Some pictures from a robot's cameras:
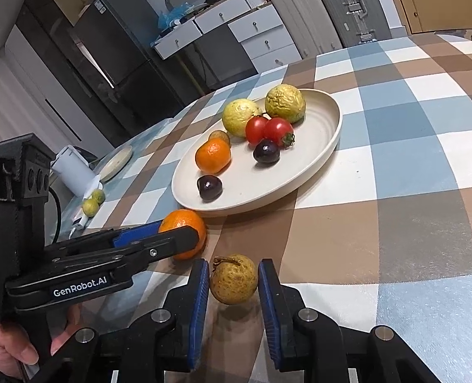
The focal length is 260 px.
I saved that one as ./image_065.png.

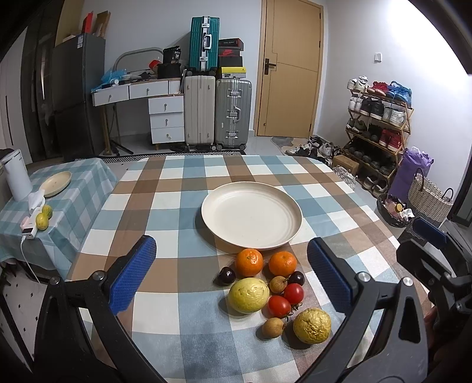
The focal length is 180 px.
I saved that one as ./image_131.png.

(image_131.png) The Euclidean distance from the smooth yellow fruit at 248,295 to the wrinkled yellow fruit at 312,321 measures 0.083 meters.
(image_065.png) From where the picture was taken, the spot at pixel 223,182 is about 0.271 meters away.
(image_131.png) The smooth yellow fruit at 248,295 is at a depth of 0.181 meters.
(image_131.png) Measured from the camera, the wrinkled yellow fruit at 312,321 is 0.147 meters away.
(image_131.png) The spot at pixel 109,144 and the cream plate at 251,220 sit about 2.051 meters from each other.
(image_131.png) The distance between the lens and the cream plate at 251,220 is 0.357 meters.
